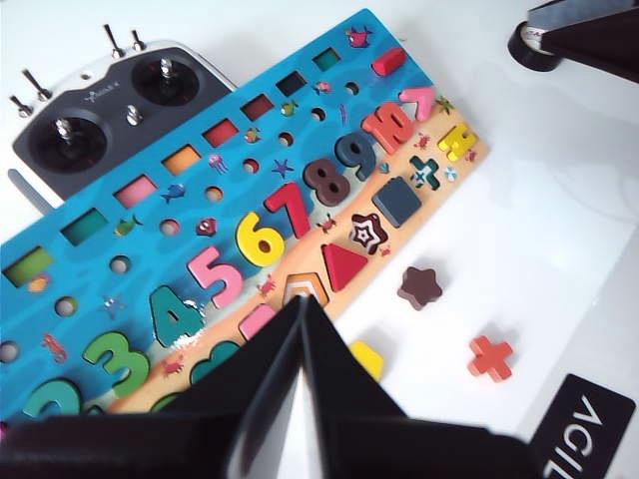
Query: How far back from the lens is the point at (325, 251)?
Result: 341 millimeters
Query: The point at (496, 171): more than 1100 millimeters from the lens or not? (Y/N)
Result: N
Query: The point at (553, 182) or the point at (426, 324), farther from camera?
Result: The point at (553, 182)
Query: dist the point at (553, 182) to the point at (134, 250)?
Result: 375 millimeters
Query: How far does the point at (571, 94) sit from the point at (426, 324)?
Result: 323 millimeters
